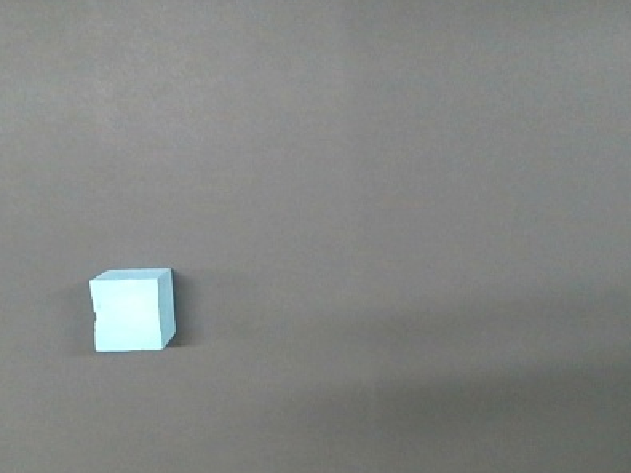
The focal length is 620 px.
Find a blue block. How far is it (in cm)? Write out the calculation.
Pixel: (133, 299)
Opposite edges: (130, 271), (135, 349)
Span in the image = sqrt((135 - 130)^2 + (349 - 271)^2) = 78 px
Real span: about 6.7 cm
Distance = focal length * real span / span in the image = 620 * 6.7 / 78 = 53.3 cm
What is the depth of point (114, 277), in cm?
54.6
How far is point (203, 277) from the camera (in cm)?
57.3
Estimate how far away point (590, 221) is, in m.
0.561
